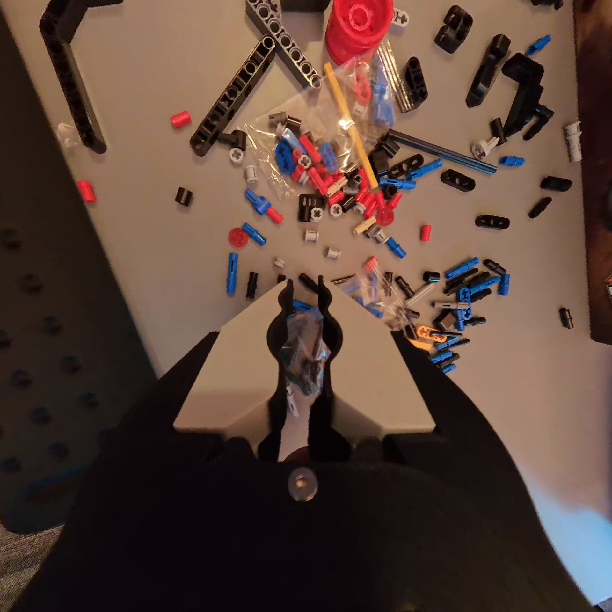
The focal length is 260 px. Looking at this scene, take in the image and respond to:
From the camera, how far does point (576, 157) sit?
17.4 cm

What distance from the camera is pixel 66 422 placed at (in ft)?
0.444

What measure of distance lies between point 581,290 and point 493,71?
168 mm

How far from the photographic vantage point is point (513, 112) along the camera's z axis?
0.163 m

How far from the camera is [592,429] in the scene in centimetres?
22.1

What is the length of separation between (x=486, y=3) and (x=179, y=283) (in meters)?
0.250

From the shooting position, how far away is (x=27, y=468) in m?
0.136

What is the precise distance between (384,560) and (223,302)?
0.141 metres

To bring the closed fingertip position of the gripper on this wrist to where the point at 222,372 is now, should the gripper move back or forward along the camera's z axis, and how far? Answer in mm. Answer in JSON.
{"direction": "back", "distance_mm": 75}

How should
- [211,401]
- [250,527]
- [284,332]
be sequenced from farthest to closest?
[284,332] → [211,401] → [250,527]

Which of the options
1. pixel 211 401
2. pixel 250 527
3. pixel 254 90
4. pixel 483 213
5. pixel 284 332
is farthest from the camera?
pixel 483 213

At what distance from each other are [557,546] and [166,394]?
14.69 inches

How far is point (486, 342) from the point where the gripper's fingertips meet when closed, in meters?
0.146

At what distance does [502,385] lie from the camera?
200 millimetres

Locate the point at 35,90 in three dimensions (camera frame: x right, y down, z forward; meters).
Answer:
(-0.135, -0.107, 0.128)

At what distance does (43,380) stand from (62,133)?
4.94 inches

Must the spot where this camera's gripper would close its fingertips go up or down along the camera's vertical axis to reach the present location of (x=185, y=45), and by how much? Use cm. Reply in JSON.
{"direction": "up", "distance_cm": 12.2}

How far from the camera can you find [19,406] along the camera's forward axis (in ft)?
0.428

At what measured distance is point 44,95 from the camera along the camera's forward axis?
129 mm

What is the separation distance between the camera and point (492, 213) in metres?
0.176

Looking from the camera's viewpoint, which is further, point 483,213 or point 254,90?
point 483,213

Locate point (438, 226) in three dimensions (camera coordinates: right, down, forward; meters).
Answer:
(0.089, -0.054, 0.172)

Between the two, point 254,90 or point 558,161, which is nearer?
point 254,90

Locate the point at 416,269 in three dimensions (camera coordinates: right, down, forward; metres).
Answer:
(0.075, -0.025, 0.175)

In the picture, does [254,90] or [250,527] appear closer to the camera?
[250,527]

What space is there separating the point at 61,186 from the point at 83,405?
0.112 metres

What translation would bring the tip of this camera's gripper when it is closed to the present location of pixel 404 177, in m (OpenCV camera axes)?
(0.062, -0.067, 0.010)
